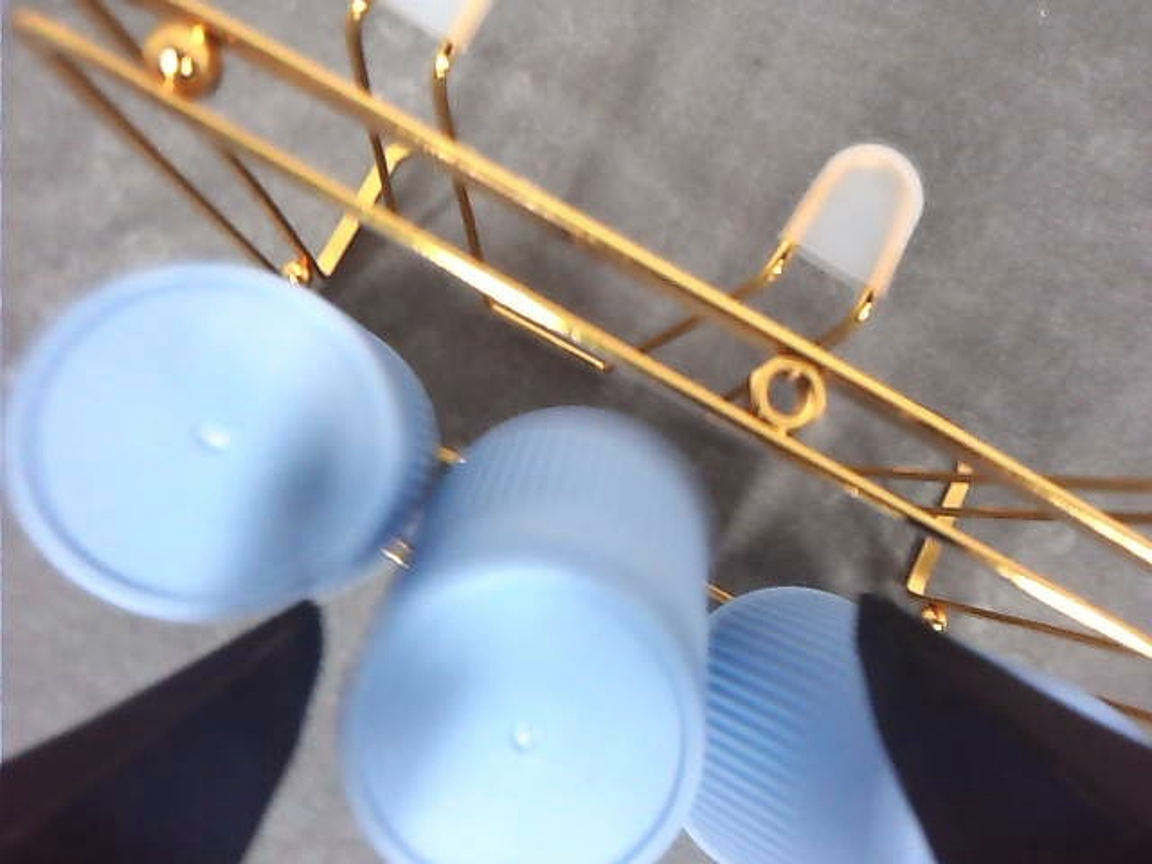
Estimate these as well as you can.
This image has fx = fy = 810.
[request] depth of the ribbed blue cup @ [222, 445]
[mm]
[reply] The depth is 126 millimeters.
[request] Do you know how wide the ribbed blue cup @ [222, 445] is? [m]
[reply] Probably around 0.060 meters.
